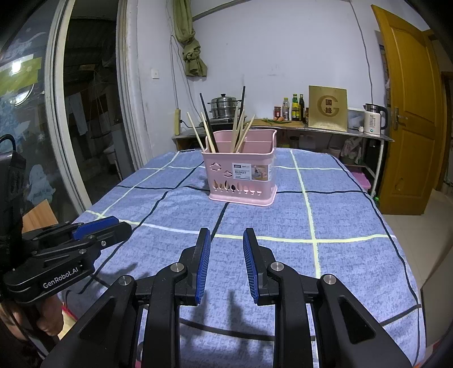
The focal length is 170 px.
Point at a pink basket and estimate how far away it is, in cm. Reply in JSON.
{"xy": [238, 178], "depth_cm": 34.9}
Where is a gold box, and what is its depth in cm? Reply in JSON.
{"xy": [328, 102], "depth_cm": 92.6}
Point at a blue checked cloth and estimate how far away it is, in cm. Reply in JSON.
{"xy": [320, 231], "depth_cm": 25.6}
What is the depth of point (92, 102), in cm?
207.4
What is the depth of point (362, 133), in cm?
94.1
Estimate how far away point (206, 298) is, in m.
0.19
